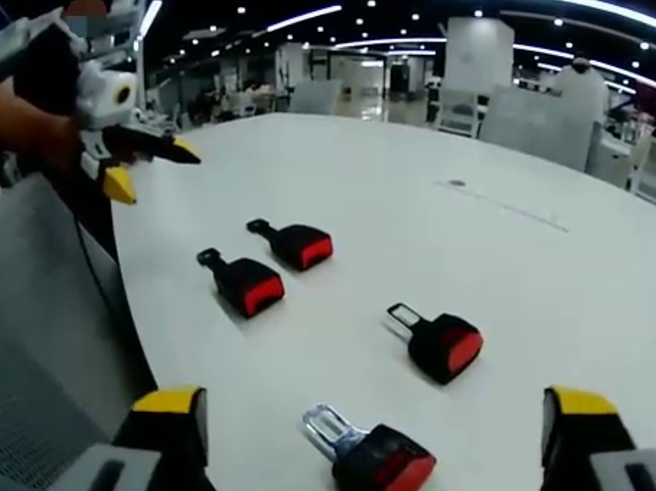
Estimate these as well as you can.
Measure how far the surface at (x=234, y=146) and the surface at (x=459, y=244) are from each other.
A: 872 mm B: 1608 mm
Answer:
A
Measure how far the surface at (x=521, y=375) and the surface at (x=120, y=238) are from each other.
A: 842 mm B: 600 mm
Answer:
B
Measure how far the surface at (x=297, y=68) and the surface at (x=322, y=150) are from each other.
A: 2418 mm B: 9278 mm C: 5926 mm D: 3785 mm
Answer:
C
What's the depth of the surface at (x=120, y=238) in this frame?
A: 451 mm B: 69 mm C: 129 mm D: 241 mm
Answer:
A
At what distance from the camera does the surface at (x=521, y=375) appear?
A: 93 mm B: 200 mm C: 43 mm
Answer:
B
